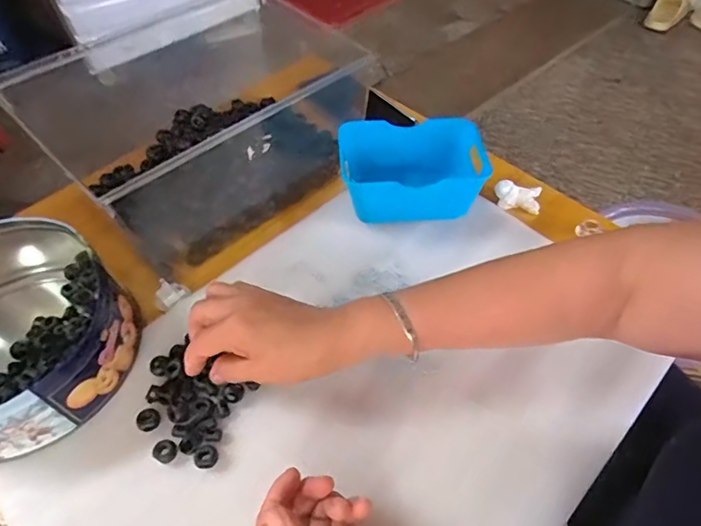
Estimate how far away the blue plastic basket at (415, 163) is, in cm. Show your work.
Edge pixels: (340, 170), (493, 170)
Physical size ≈ 16.5 cm
Size in pixels = 493 - 340 = 153 px
Focal length ≈ 500 px
Depth = focal length × physical size / size in pixels = 500 × 16.5 / 153 = 53.9 cm
